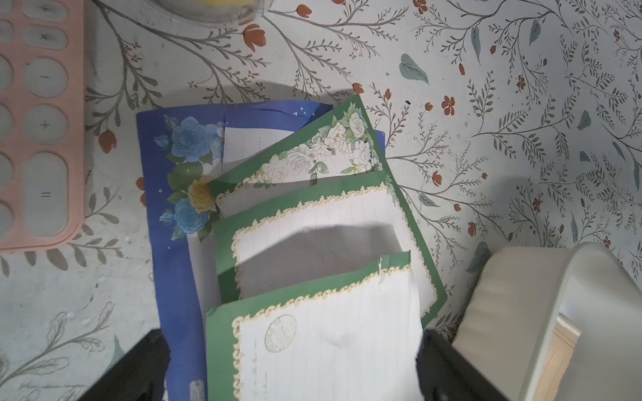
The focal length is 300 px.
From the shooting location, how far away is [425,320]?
0.803 feet

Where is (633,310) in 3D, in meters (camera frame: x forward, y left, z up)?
(0.281, -0.252, -0.082)

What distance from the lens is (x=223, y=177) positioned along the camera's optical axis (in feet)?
0.514

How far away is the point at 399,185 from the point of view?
236mm

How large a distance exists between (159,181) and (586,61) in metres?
0.467

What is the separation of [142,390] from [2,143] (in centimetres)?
11.5

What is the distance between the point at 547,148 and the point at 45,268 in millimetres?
416

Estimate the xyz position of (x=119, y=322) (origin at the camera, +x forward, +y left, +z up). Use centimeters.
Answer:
(14.6, 10.1, -5.7)

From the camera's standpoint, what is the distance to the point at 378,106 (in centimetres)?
22.4

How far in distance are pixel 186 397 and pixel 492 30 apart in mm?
361

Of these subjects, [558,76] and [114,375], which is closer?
[114,375]

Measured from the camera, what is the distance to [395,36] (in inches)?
9.08

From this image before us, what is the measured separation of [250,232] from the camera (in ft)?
0.522

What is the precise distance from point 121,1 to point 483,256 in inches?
12.33

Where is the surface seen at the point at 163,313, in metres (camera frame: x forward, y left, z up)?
(0.155, 0.083, -0.055)

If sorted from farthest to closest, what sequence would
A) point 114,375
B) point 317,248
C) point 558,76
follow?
point 558,76, point 317,248, point 114,375

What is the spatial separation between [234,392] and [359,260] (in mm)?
100

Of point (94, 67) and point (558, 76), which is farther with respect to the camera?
point (558, 76)

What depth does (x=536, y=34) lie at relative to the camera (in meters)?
0.321

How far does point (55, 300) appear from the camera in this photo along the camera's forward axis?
0.133 metres

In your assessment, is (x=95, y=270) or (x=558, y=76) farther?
(x=558, y=76)

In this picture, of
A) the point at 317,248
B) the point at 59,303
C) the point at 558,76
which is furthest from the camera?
the point at 558,76

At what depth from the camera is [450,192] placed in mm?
261
